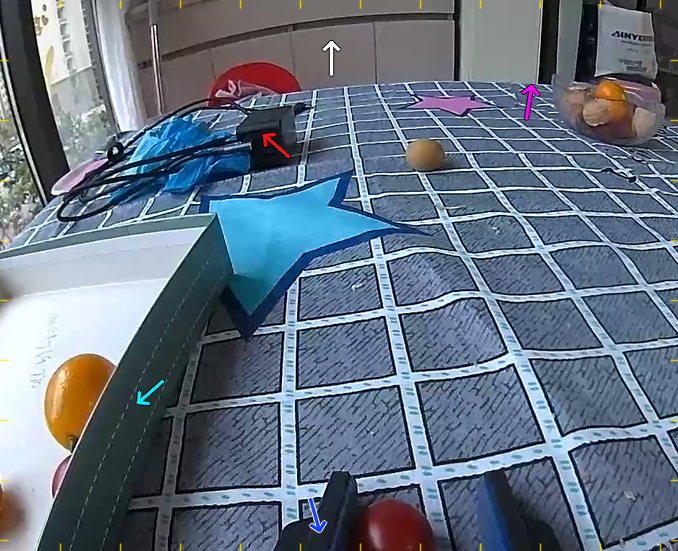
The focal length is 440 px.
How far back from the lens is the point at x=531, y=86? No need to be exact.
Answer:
58 centimetres.
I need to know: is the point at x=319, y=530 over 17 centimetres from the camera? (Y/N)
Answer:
N.
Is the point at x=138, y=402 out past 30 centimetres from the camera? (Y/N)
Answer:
N.
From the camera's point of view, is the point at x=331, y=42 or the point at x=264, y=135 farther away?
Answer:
The point at x=331, y=42.
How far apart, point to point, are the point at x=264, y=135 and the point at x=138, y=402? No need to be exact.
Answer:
25 centimetres.
